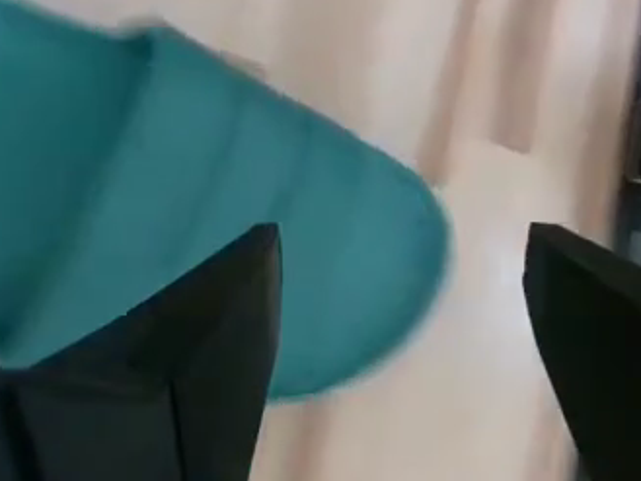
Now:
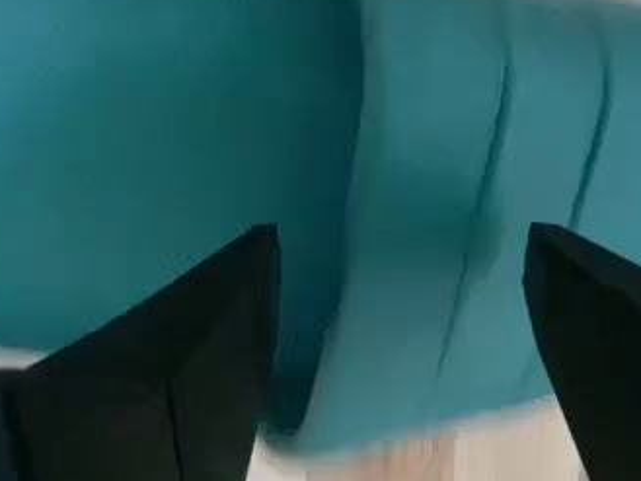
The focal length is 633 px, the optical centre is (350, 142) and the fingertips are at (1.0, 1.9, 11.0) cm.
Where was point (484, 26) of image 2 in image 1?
[225, 99]
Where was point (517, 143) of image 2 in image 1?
[223, 188]
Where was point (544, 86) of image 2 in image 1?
[256, 155]
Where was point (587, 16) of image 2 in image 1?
[302, 120]
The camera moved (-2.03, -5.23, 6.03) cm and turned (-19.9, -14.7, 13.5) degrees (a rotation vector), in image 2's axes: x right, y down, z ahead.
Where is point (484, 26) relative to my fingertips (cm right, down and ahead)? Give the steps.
Match in image 1: (225, 99)
Lens distortion: small
Corrected for the turn = (225, 99) rotated by (19.9, 14.7, -13.5) degrees = (351, -119)
Disparity in y = -119 - 26 = -145 px
Pixels from centre = -119 - 142 = -261 px
Depth = (focal length × move down - pixels from centre × move ahead) / disparity = (633 × (-5.23) - (-261) × 6.03) / (-145) = (-3310.59 - (-1573.83)) / (-145) = -1736.76 / (-145) = 12.0 cm
Right of the camera = (x - centre x) × depth / focal length = (484 - 350) × 12.0 / 633 = 2.5 cm
Down from the camera = (y - centre y) × depth / focal length = (26 - 142) × 12.0 / 633 = -2.2 cm
Offset = (right, down, depth) - fingertips = (2.5, -2.2, 12.0) - (1.0, 1.9, 11.0) = (1.5, -4.1, 1.0) cm
Between the fingers? no
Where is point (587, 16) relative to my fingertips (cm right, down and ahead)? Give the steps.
Match in image 1: (302, 120)
Lens distortion: small
Corrected for the turn = (302, 120) rotated by (19.9, 14.7, -13.5) degrees = (436, -120)
Disparity in x = 436 - 587 = -151 px
Pixels from centre = 436 - 350 = 86 px
Depth = (focal length × move right - pixels from centre × move ahead) / disparity = (633 × (-2.03) - 86 × 6.03) / (-151) = (-1284.99 - 518.58) / (-151) = -1803.57 / (-151) = 11.9 cm
Right of the camera = (x - centre x) × depth / focal length = (587 - 350) × 11.9 / 633 = 4.5 cm
Down from the camera = (y - centre y) × depth / focal length = (16 - 142) × 11.9 / 633 = -2.4 cm
Offset = (right, down, depth) - fingertips = (4.5, -2.4, 11.9) - (1.0, 1.9, 11.0) = (3.5, -4.3, 0.9) cm
Between the fingers? no
